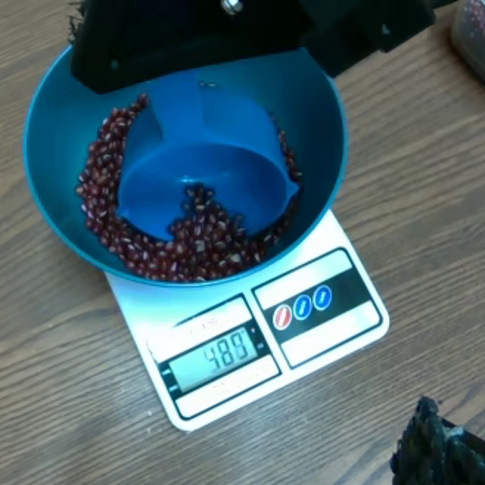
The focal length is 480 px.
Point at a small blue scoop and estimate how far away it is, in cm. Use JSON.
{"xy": [204, 133], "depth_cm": 21.9}
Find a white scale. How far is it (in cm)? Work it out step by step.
Pixel: (233, 338)
Edge pixels: (142, 356), (359, 259)
Size in the image = sqrt((359 - 142)**2 + (356 - 259)**2) = 238 px
Physical size ~ 15.2 cm
Depth = focal length * physical size / size in the image = 480 * 15.2 / 238 = 30.7 cm
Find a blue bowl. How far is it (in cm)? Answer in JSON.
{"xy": [283, 80], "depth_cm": 28.2}
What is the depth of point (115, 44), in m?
0.16
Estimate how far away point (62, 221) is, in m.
0.26
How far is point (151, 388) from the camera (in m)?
0.31
